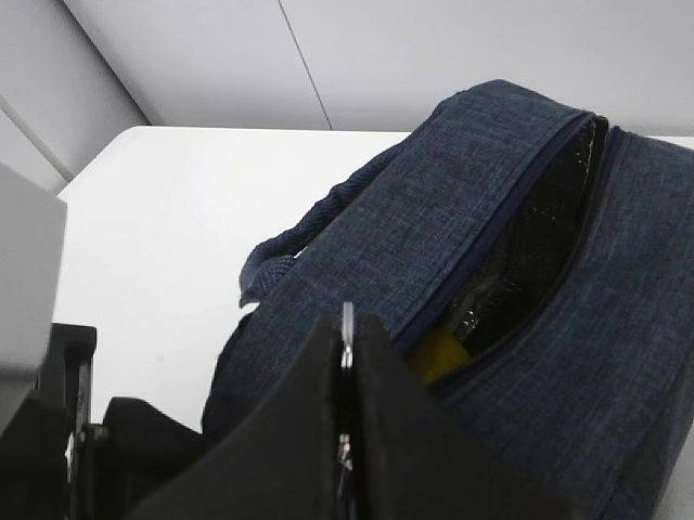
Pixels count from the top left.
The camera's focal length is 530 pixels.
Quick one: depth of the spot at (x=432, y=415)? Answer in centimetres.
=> 7.9 cm
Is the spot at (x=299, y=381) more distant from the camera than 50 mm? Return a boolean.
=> true
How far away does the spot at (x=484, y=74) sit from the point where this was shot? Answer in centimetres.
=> 50.4 cm
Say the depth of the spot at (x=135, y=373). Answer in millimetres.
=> 462 mm
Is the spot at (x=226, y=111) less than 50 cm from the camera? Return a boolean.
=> false
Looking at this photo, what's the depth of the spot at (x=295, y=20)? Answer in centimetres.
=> 56.6 cm
